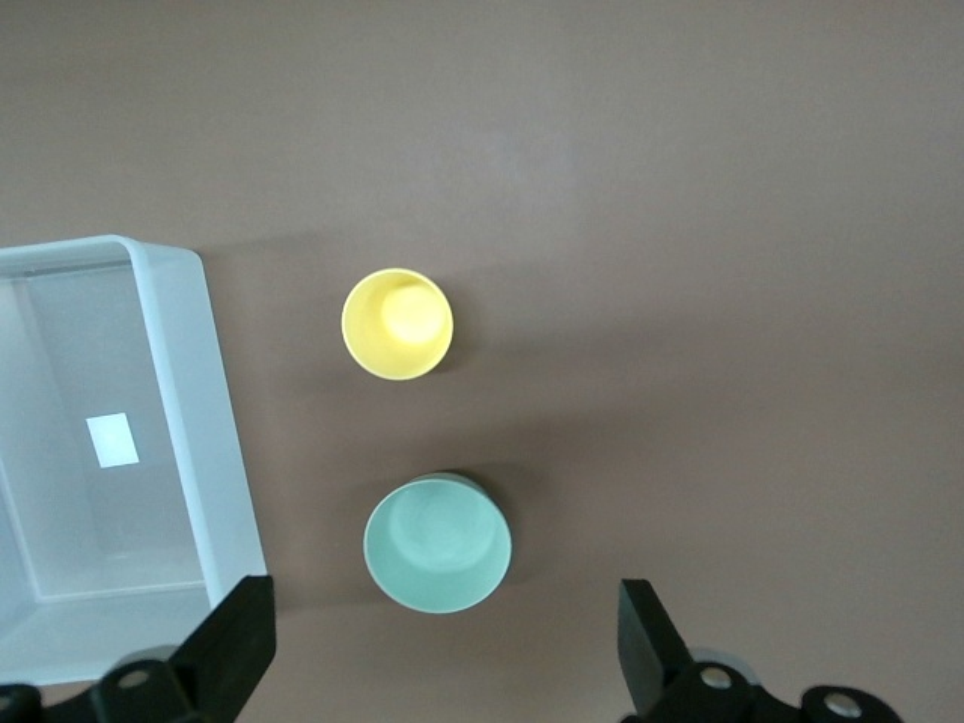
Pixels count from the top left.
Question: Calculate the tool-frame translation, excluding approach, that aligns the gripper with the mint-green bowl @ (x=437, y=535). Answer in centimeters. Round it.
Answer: 3 cm left and 12 cm down.

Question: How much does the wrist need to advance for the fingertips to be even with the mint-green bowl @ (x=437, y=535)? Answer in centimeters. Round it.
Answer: Around 35 cm.

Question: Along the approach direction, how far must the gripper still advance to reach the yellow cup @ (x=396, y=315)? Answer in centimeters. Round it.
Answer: Around 32 cm.

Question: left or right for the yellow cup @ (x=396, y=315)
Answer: Left.

